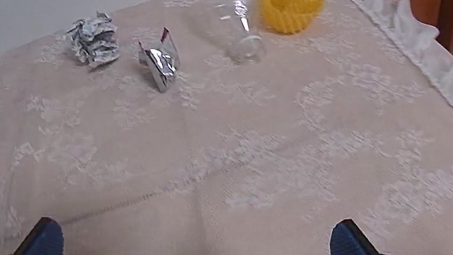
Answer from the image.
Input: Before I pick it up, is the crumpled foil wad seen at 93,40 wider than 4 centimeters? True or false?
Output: True
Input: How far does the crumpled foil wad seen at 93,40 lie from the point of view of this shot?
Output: 35.0 centimeters
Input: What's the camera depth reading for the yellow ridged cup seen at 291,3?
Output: 35.3 centimeters
